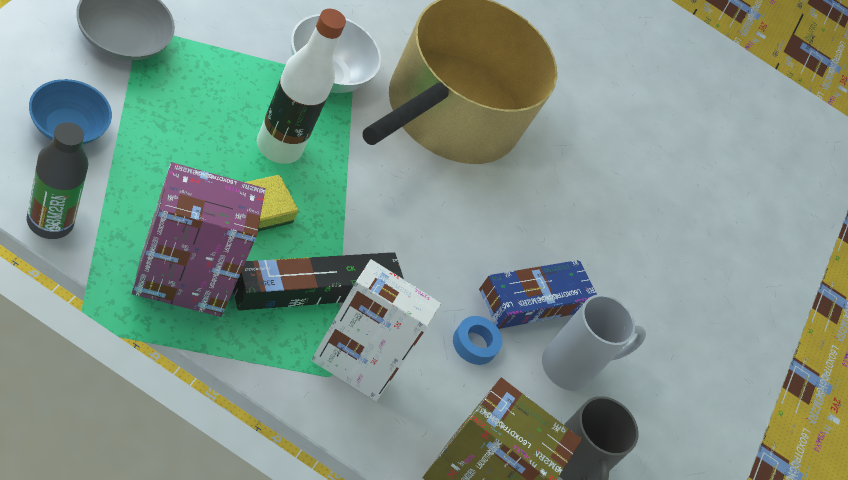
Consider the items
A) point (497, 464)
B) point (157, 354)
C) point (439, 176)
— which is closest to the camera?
point (497, 464)

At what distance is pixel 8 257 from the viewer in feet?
7.87

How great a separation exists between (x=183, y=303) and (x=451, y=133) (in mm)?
437

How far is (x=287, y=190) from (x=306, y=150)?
0.10m

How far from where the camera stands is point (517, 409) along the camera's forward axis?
1.33m

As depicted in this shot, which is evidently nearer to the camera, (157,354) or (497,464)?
(497,464)

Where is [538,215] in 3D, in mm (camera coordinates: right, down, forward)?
(152, -32, 1696)

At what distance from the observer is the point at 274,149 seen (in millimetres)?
1572

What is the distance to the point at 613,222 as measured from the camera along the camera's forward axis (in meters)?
1.74

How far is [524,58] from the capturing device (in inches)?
69.30

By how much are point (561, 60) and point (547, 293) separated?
17.98 inches

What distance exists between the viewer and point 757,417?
163.0 centimetres

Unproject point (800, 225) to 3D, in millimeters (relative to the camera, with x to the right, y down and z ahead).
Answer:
(549, -21, 1868)

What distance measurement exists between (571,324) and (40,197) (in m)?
0.61

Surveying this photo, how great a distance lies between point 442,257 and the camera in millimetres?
1598

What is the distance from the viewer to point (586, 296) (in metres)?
1.60

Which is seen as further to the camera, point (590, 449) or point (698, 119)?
point (698, 119)
